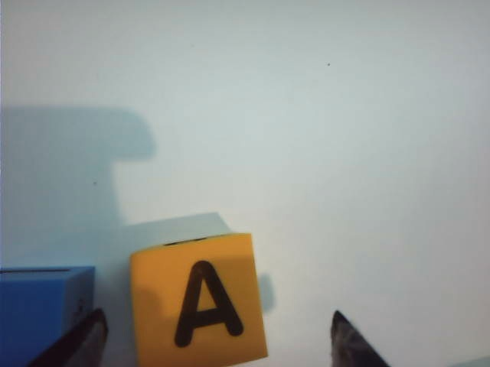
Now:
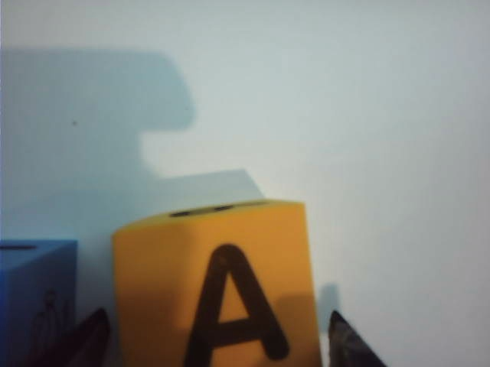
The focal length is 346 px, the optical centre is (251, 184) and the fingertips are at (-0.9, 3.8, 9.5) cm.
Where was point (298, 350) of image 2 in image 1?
[249, 329]
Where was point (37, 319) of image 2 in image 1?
[74, 316]
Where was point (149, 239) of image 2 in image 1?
[153, 258]
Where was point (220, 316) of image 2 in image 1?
[198, 307]
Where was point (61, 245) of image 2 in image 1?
[86, 268]
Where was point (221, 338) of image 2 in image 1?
[199, 321]
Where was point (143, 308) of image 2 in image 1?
[149, 302]
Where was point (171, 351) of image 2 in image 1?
[166, 330]
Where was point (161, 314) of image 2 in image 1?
[159, 307]
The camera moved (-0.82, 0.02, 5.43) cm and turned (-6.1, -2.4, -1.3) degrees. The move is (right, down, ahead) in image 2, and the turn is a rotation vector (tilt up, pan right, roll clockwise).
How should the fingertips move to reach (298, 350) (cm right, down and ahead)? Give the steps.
In image 1: (249, 329)
Lens distortion: small
With the camera's turn undone = (249, 329) rotated by (6.1, 2.4, 1.3) degrees = (261, 288)
Shift in y = 288 - 350 = -62 px
Pixels from centre = 288 - 184 = 104 px
Depth = (focal length * move down - pixels from centre * move ahead) / shift = (346 * 0.02 - 104 * 5.43) / (-62) = (6.92 - 564.72) / (-62) = -557.8 / (-62) = 9.0 cm
Right of the camera = (x - centre x) * depth / focal length = (298 - 251) * 9.0 / 346 = 1.2 cm
Down from the camera = (y - centre y) * depth / focal length = (350 - 184) * 9.0 / 346 = 4.3 cm
From the fingertips = (right, down, depth) - fingertips = (1.2, 4.3, 9.0) - (-0.9, 3.8, 9.5) = (2.1, 0.5, -0.5) cm
Would the fingertips close on that exact spot? maybe
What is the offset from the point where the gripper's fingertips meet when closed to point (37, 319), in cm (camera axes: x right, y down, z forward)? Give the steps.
In image 1: (74, 316)
Lens distortion: small
With the camera's turn undone = (74, 316) rotated by (6.1, 2.4, 1.3) degrees = (95, 270)
Shift in x = 95 - 37 = 58 px
Pixels from centre = 95 - 251 = -156 px
Depth = (focal length * move right - pixels from centre * move ahead) / shift = (346 * (-0.82) - (-156) * 5.43) / 58 = (-283.72 - (-847.08)) / 58 = 563.36 / 58 = 9.7 cm
Right of the camera = (x - centre x) * depth / focal length = (37 - 251) * 9.7 / 346 = -6.0 cm
Down from the camera = (y - centre y) * depth / focal length = (319 - 184) * 9.7 / 346 = 3.8 cm
From the fingertips = (right, down, depth) - fingertips = (-6.0, 3.8, 9.7) - (-0.9, 3.8, 9.5) = (-5.1, 0.0, 0.2) cm
Would the fingertips close on that exact spot? no
